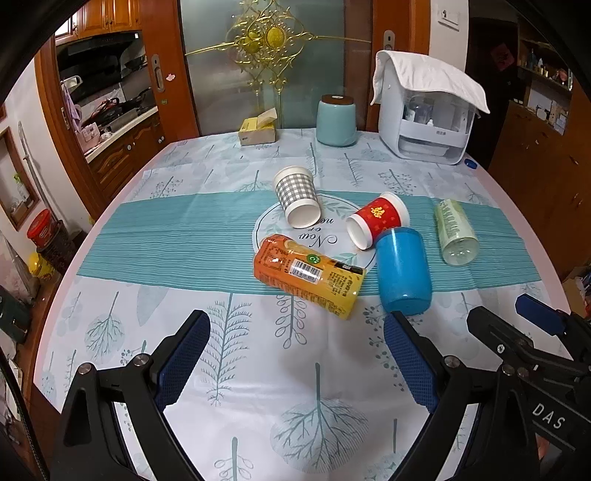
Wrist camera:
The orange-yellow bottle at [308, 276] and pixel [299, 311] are 2.3 inches apart.
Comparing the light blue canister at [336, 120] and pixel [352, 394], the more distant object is the light blue canister at [336, 120].
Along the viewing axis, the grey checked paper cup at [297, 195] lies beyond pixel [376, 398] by 5.3 inches.
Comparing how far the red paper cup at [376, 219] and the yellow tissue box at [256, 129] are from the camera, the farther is the yellow tissue box.
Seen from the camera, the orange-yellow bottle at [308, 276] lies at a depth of 9.4 inches.
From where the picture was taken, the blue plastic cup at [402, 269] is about 9.6 inches away.
